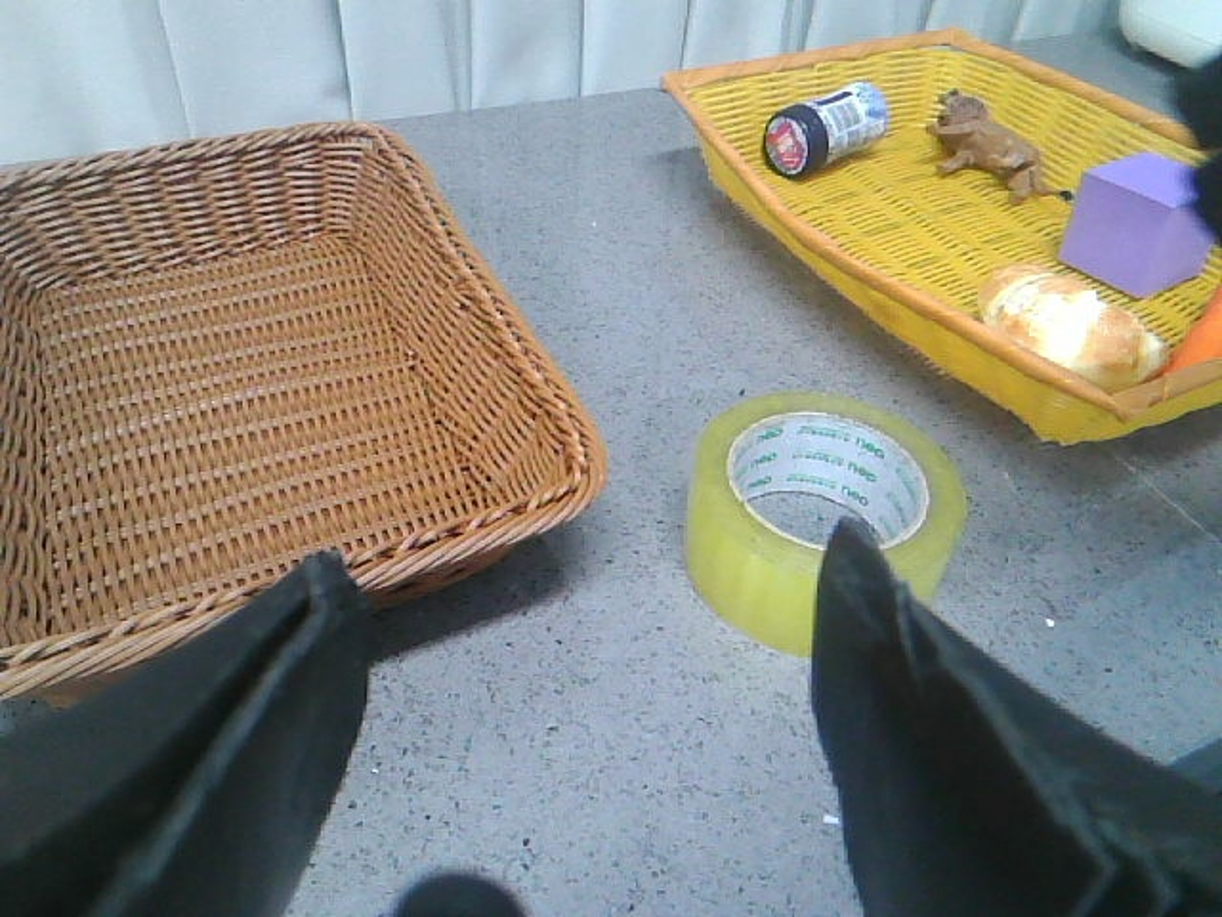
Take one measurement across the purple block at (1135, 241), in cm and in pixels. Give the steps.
Actual size ≈ 7.9 cm
Opposite edges: (1118, 288), (1166, 159)
Size in pixels = √((1166 − 1118)² + (288 − 159)²) = 138 px
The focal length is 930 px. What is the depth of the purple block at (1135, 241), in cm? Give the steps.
Distance = focal length × actual size / size in pixels = 930 × 7.9 / 138 = 53.2 cm
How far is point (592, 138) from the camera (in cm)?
71.6
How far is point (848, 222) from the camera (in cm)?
61.9
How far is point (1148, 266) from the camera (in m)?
0.548
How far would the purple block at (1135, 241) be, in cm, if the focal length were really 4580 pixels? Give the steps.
Distance = focal length × actual size / size in pixels = 4580 × 7.9 / 138 = 262.2 cm
